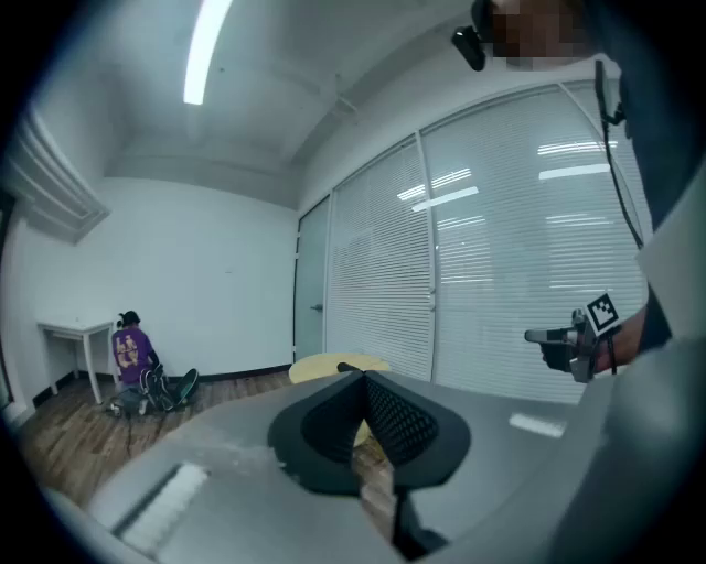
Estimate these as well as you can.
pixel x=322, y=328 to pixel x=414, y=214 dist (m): 1.3
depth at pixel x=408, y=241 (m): 1.0
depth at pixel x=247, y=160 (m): 1.9
